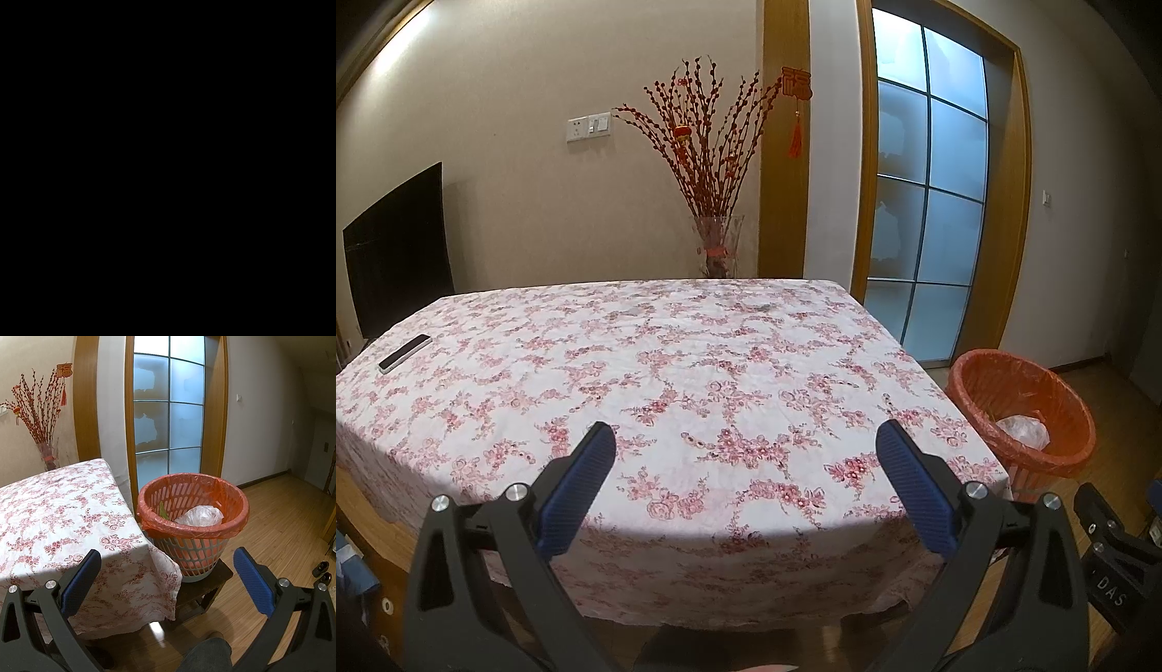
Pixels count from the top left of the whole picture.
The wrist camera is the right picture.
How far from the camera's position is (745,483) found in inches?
8.95

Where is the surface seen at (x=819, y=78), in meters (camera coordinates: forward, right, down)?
(0.803, 0.252, -0.899)

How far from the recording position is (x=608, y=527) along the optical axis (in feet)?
0.591

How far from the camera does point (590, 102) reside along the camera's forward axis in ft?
2.541

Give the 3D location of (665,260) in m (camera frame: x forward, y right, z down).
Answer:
(1.073, -0.287, -0.270)

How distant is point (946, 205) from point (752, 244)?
112.6 centimetres

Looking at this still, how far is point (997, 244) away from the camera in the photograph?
1.264 meters

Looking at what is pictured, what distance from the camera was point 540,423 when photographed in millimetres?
264

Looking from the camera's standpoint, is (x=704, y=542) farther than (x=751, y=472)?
No

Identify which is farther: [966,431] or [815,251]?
[815,251]

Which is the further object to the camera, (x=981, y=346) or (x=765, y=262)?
(x=981, y=346)

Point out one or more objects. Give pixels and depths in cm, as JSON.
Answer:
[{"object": "floral cloth", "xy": [671, 372], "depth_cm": 36.6}]

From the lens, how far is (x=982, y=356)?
1.427 ft

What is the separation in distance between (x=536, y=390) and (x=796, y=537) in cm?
31.5

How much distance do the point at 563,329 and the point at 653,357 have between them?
199mm

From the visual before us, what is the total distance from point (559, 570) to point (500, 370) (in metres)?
0.275

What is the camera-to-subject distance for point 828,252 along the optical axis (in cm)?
109.8

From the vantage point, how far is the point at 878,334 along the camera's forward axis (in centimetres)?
47.5
